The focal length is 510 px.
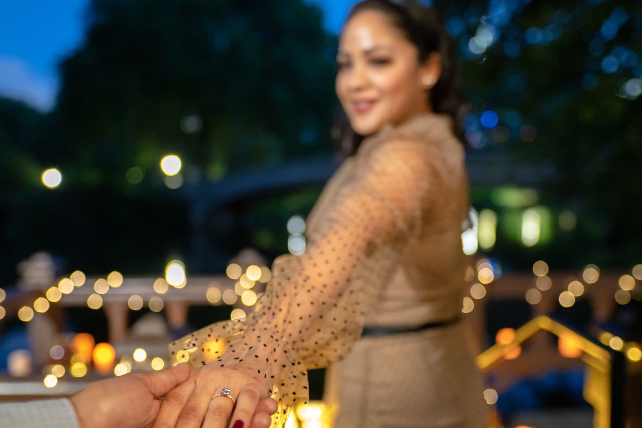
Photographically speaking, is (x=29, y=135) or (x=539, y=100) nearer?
(x=539, y=100)

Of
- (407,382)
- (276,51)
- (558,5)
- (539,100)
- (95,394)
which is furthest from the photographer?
(276,51)

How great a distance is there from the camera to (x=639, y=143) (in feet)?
15.6

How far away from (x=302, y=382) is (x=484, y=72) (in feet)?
16.7

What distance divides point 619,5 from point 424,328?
4.02 meters

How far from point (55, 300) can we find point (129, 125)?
1616 cm

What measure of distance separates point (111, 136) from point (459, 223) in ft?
62.7

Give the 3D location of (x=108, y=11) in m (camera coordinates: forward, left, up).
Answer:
(19.24, 7.88, 7.48)

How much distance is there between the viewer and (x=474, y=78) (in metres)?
5.40

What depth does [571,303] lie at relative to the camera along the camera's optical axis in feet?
12.3

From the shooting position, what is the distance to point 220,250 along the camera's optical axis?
2278 cm

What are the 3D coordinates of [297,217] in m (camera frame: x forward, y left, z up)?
(27.31, 1.24, -0.18)

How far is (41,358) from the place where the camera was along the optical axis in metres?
3.78

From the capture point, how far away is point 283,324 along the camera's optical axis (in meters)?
0.91

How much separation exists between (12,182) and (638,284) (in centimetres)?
1511

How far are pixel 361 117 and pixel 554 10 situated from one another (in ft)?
13.0

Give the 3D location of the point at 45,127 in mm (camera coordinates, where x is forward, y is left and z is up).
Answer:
(18322, 9790, 3066)

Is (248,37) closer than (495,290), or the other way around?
(495,290)

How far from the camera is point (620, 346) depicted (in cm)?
132

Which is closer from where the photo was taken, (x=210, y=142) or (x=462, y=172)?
(x=462, y=172)

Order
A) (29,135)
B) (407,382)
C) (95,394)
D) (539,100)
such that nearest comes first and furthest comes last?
1. (95,394)
2. (407,382)
3. (539,100)
4. (29,135)

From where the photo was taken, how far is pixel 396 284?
1207mm

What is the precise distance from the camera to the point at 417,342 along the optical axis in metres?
1.21
